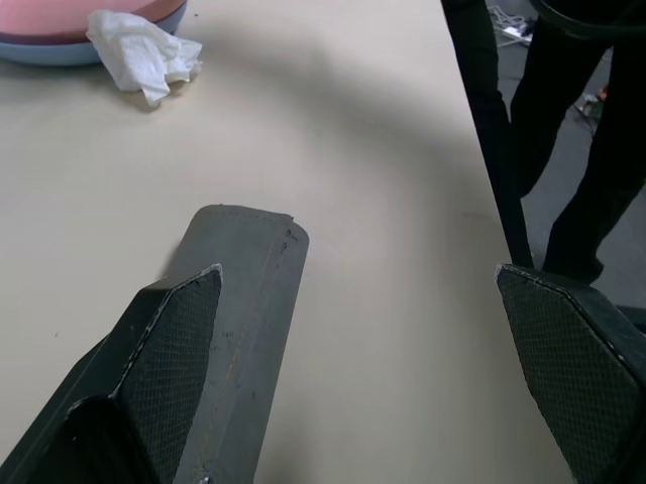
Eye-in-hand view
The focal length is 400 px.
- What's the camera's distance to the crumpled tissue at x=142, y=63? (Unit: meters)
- 0.281 meters
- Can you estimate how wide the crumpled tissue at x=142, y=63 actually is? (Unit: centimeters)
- 5.3 centimeters
